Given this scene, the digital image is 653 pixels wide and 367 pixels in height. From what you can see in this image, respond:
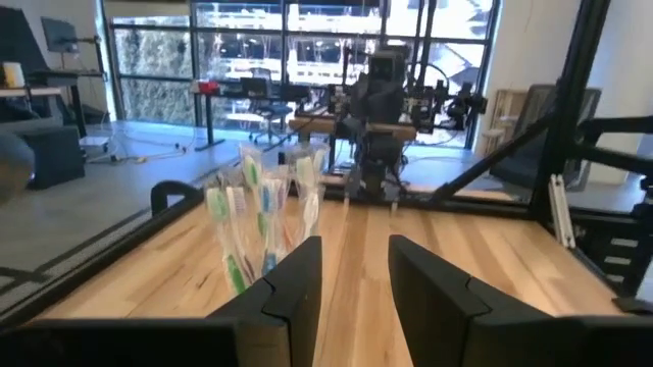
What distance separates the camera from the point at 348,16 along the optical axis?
4237mm

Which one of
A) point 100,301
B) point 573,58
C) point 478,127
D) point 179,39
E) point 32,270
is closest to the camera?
point 100,301

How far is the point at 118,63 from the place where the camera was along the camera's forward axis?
482.9cm

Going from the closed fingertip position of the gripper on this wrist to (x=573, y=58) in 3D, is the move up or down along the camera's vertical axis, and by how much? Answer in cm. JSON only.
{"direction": "up", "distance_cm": 25.8}

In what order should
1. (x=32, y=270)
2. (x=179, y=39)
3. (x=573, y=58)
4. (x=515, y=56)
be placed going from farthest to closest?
(x=179, y=39), (x=515, y=56), (x=32, y=270), (x=573, y=58)

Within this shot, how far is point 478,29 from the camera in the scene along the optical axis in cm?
395.7

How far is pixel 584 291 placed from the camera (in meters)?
0.474

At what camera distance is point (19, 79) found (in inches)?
115.34

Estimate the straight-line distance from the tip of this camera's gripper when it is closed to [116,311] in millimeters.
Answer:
398

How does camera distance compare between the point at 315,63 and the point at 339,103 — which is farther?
the point at 315,63

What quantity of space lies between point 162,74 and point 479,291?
5556 millimetres

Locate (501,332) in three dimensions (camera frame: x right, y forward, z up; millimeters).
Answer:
(26, 50, -22)

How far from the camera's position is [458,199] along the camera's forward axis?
0.763 metres

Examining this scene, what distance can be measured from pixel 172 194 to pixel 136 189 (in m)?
2.850

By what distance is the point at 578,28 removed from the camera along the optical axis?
60.0cm

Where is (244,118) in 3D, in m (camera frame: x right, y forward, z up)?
(-1.210, 4.747, 0.979)

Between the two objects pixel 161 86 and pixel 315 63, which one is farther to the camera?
pixel 161 86

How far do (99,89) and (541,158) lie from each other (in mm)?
5362

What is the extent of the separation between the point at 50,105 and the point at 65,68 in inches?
26.36

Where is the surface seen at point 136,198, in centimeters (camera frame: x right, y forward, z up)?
(-170.0, 290.3, -10.1)

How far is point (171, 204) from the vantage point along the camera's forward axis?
0.699 meters

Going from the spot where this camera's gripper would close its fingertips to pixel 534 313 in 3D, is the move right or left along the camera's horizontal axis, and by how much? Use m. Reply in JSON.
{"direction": "right", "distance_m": 0.027}

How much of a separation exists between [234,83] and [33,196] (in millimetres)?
2590

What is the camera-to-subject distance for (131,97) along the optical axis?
4955 millimetres

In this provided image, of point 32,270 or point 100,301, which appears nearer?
point 100,301

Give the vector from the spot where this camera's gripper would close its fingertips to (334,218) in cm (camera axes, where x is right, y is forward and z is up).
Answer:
(0.1, 56.3, -4.6)

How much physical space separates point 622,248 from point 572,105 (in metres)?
0.324
